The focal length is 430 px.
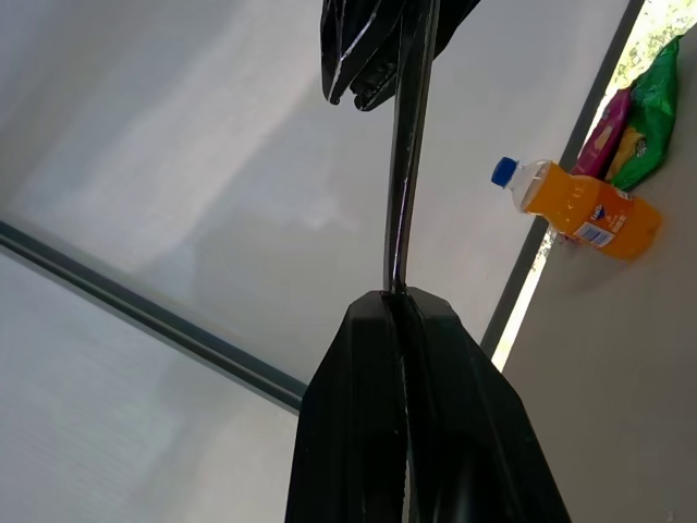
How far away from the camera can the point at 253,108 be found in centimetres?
81.1

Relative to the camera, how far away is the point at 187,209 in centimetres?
80.0

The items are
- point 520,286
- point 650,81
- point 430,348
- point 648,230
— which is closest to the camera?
point 430,348

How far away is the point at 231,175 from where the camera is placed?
0.802 m

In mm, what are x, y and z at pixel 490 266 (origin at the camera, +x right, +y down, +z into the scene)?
(260, 6, 787)

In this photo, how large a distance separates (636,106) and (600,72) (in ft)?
1.391

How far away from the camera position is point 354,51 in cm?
10.2

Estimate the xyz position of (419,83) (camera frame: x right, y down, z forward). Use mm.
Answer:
(15, -38, 91)

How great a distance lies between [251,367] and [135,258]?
296 millimetres

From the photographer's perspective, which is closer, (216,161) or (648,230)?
(648,230)

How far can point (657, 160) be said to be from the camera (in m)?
0.442

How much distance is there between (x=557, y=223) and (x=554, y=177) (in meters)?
0.047

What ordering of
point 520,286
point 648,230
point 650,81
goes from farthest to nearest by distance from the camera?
point 520,286, point 650,81, point 648,230

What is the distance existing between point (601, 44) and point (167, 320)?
3.313 feet

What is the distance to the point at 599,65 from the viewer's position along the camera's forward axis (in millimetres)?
842

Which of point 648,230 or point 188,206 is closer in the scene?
point 648,230

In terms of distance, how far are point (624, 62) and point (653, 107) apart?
0.488m

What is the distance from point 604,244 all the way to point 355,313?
1.351ft

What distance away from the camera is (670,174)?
1.378 ft

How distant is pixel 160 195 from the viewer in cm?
80.2

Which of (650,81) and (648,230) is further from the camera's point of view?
(650,81)

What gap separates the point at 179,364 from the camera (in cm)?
77.0

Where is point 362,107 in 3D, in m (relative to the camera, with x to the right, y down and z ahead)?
(0.004, -0.045, 0.124)
